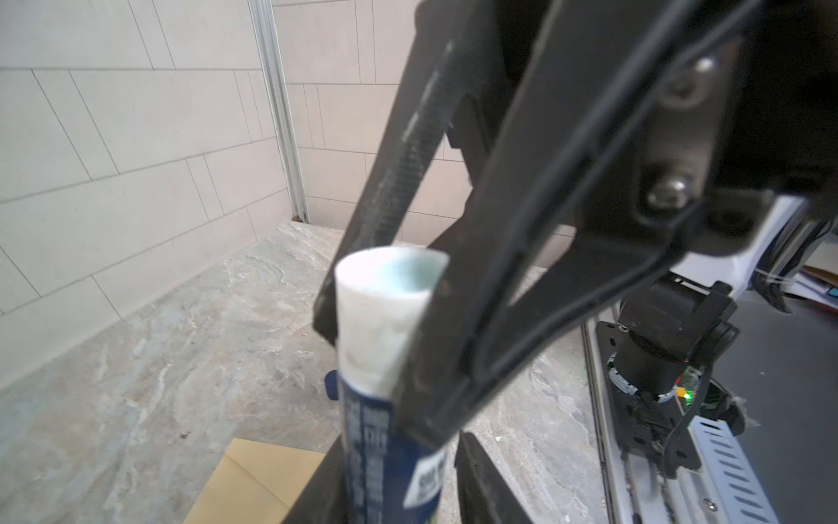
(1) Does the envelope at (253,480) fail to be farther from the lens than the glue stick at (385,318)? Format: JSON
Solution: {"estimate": "no"}
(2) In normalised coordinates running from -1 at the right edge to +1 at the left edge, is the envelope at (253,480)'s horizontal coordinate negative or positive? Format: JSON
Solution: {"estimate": "positive"}
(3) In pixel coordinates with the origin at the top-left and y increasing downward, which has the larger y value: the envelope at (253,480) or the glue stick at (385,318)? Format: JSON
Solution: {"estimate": "the envelope"}
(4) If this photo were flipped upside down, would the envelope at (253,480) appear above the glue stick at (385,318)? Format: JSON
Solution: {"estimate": "yes"}
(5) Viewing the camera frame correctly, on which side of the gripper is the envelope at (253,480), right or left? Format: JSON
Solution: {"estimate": "left"}
